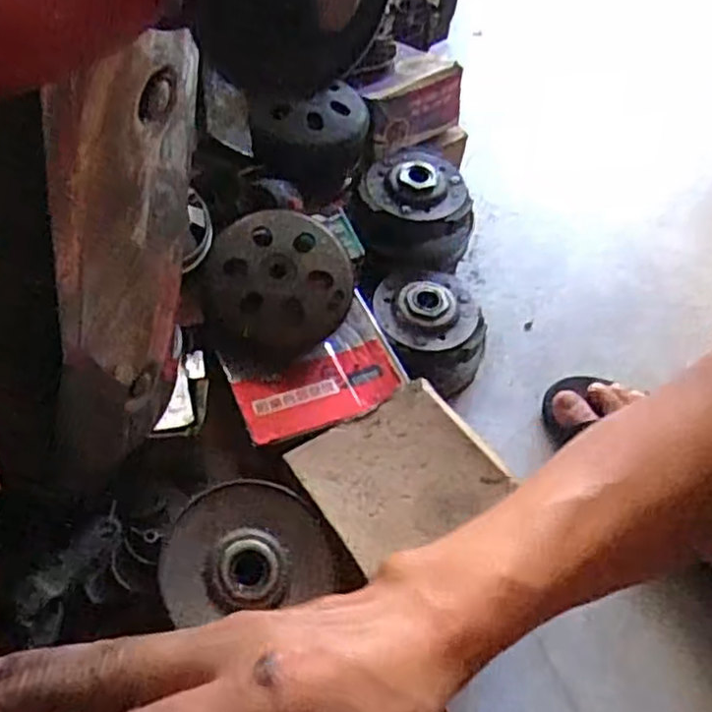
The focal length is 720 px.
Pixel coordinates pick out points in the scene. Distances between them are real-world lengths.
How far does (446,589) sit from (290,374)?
34.9 centimetres

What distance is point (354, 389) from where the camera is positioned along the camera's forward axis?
2.073 ft

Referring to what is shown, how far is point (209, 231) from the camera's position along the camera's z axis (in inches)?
25.51

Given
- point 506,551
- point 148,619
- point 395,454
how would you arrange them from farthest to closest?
point 395,454 > point 148,619 > point 506,551

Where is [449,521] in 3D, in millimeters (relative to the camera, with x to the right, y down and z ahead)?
(71, 129, 566)

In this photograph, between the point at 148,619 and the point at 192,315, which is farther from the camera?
the point at 192,315

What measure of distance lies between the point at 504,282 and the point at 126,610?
55.4 cm

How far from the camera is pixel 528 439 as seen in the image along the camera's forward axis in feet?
2.349

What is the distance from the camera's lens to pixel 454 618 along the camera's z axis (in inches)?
11.96

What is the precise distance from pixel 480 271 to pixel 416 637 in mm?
625

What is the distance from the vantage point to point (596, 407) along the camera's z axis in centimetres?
71.9

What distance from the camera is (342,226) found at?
0.699 metres

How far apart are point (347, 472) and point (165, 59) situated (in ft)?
1.248

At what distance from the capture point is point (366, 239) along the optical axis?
77.0cm

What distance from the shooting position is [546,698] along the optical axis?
59.1cm

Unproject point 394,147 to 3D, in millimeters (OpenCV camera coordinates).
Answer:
(42, -238, 829)

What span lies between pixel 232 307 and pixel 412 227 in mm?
234

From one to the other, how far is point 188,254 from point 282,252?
8.6 cm

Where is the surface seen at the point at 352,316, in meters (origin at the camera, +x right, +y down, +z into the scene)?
(-0.005, -0.037, 0.676)

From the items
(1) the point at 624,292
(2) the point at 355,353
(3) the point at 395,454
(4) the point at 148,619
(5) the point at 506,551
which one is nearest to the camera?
(5) the point at 506,551

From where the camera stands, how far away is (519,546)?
13.14 inches

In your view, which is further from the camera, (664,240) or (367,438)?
(664,240)
